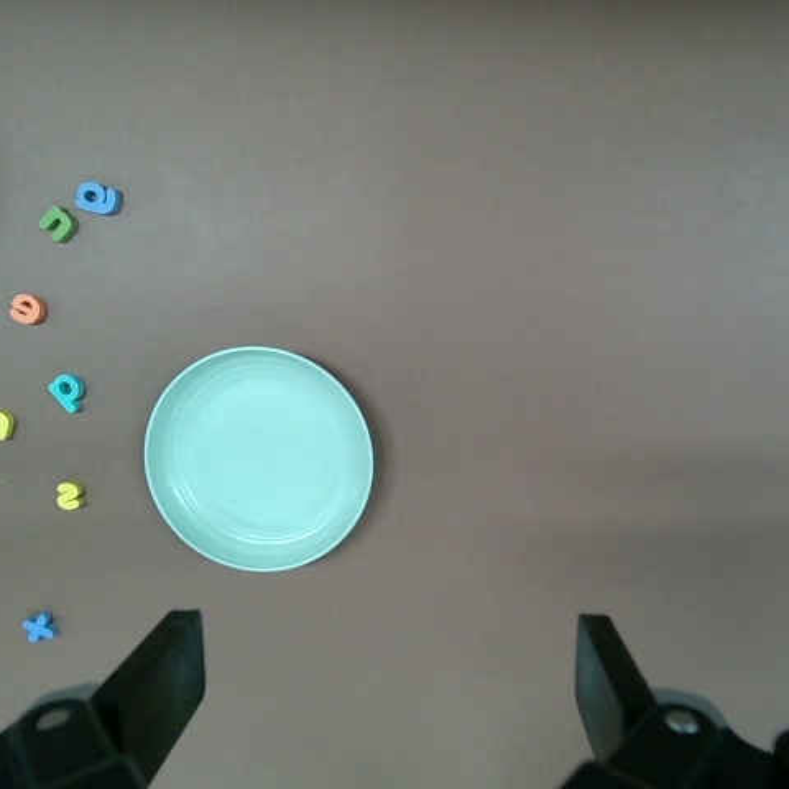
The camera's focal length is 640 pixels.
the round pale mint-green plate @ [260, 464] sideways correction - 14 centimeters to the left
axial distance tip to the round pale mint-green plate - 40 centimeters
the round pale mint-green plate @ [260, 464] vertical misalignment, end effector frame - 5 centimeters down
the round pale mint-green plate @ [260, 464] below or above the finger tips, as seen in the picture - above
